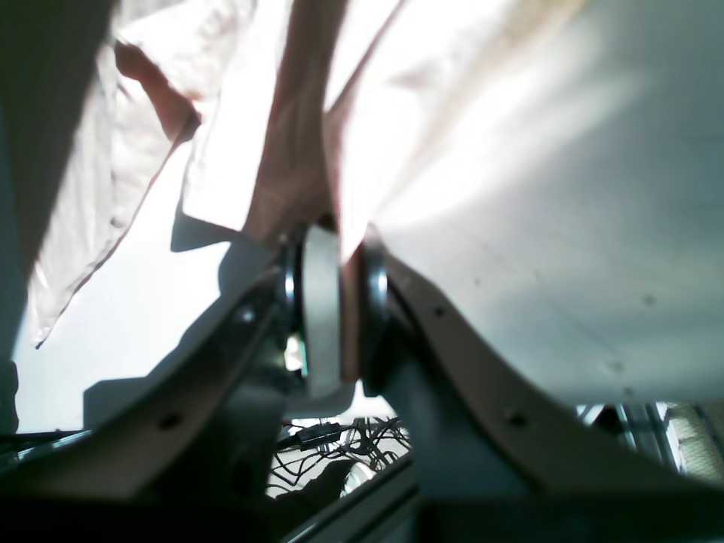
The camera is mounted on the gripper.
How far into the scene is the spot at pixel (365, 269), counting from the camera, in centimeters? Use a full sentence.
Looking through the camera, the spot at pixel (365, 269) is about 9.6 cm away.
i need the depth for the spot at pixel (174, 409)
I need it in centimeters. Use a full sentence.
The distance between the lens and the spot at pixel (174, 409) is 5.9 cm.
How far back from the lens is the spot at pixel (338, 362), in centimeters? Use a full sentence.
The range from the camera to the spot at pixel (338, 362) is 9.9 cm.
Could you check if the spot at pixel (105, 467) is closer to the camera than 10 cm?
yes
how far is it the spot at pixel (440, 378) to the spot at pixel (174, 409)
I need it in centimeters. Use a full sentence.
Measured point to point, the spot at pixel (440, 378) and the spot at pixel (174, 409) are 4.2 cm apart.
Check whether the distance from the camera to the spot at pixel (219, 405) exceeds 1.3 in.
yes
